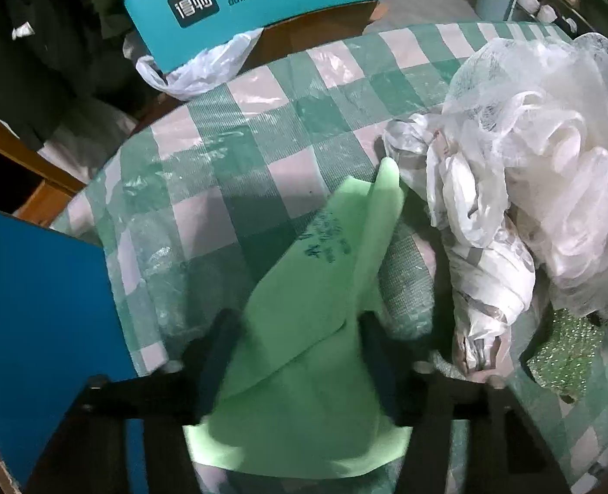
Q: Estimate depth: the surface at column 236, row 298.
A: 12.7 cm.
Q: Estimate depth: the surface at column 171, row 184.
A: 14.1 cm.
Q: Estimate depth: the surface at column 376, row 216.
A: 12.3 cm.
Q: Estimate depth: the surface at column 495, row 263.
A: 8.9 cm.
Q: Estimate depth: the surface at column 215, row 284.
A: 12.8 cm.
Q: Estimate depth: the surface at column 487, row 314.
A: 8.6 cm.
